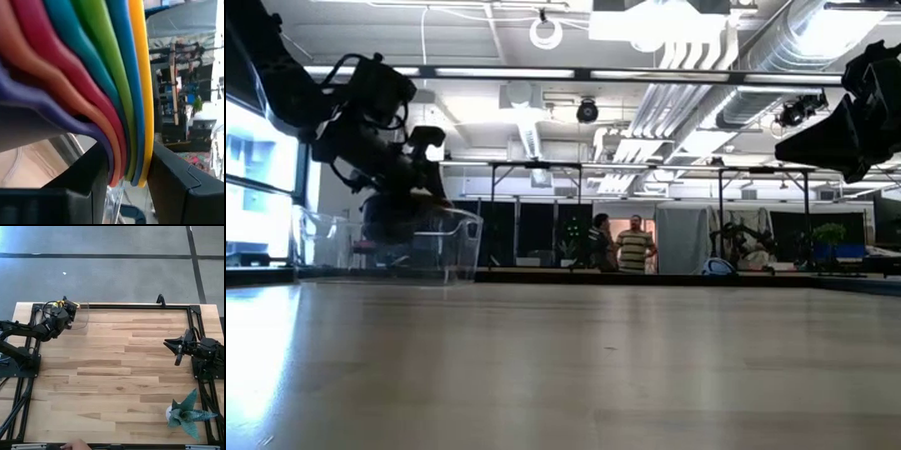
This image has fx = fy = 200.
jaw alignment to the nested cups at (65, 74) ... 0.023 m to the left, 0.046 m up.
